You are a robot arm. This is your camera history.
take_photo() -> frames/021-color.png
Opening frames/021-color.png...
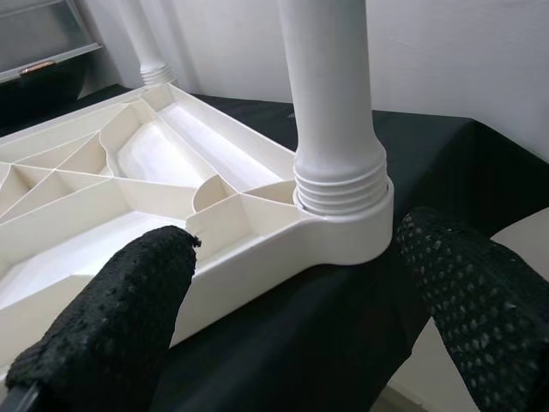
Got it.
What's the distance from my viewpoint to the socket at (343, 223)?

18.3 cm

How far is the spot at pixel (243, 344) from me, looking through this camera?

16.3 cm

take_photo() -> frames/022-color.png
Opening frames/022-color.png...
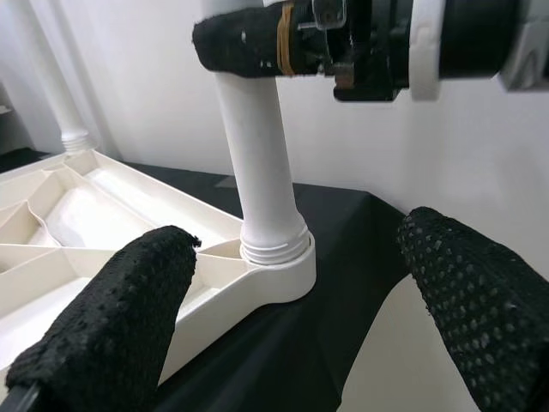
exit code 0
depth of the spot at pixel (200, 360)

22.3 cm

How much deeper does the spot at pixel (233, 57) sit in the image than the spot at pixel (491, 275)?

12.2 cm

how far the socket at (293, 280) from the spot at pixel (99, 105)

65.2 cm

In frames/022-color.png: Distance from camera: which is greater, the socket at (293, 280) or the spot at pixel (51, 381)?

The socket at (293, 280)

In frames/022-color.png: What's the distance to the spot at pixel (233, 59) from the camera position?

18.9 cm

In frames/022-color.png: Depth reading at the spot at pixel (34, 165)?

52.7 cm

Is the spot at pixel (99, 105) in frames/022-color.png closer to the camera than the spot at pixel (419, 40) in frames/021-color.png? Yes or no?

No

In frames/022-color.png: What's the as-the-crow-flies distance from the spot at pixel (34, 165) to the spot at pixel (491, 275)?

61.7 cm

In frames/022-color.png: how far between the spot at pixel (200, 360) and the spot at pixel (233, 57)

18.2 cm

